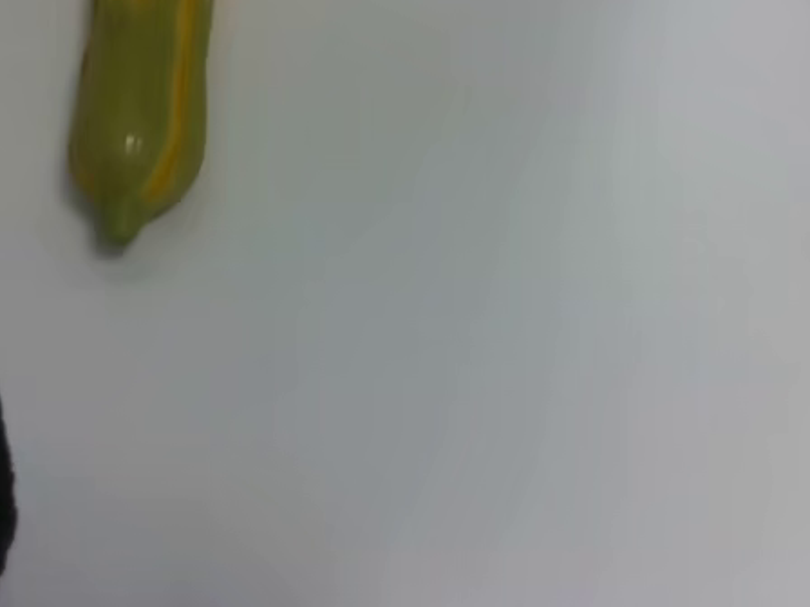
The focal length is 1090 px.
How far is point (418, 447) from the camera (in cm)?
38.2
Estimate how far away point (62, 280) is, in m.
0.416
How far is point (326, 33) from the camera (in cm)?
49.2
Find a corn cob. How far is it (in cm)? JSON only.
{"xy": [143, 102], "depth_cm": 41.4}
